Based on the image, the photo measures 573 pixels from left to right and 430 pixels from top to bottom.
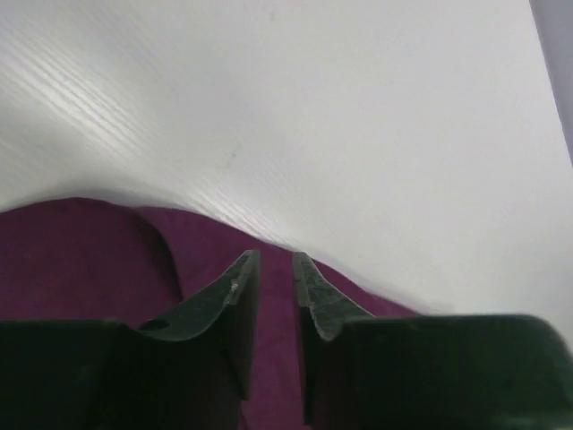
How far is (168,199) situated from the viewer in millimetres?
236

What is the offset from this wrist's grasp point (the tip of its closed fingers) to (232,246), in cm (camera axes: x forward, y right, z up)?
(11.7, -3.7, -0.4)

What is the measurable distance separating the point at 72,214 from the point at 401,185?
285 mm

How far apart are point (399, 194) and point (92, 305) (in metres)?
0.283

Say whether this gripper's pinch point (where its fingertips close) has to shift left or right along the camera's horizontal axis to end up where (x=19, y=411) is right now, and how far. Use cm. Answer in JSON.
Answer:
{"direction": "left", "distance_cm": 2.7}

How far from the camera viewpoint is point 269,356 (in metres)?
0.307

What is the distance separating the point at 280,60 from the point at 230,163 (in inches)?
3.33

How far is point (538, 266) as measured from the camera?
566mm

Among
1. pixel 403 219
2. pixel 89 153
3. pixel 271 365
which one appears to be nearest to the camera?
pixel 89 153

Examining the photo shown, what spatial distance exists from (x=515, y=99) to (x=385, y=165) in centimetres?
22.7

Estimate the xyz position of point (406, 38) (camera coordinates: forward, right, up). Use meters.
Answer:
(0.313, 0.106, 0.163)

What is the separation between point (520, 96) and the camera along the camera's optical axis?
0.430m

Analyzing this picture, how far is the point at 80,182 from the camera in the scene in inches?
8.12

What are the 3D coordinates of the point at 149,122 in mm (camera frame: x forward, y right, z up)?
(219, -88, 61)

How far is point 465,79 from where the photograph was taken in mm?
368

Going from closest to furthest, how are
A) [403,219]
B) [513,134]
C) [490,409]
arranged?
1. [490,409]
2. [403,219]
3. [513,134]

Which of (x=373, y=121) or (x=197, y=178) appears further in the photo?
(x=373, y=121)

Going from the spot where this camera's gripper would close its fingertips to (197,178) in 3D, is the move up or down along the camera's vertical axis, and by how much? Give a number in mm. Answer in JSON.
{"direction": "up", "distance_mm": 45}

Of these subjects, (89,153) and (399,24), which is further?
(399,24)

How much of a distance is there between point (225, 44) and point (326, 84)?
8.8 centimetres

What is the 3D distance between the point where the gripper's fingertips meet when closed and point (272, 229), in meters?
0.135

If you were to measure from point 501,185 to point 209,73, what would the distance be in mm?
399

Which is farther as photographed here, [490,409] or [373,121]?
[373,121]

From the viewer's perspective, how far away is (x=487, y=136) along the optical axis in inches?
16.22

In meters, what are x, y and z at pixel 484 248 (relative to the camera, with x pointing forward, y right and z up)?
(0.463, 0.261, -0.038)

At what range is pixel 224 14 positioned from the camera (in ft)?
0.751

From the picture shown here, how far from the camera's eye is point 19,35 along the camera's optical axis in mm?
179
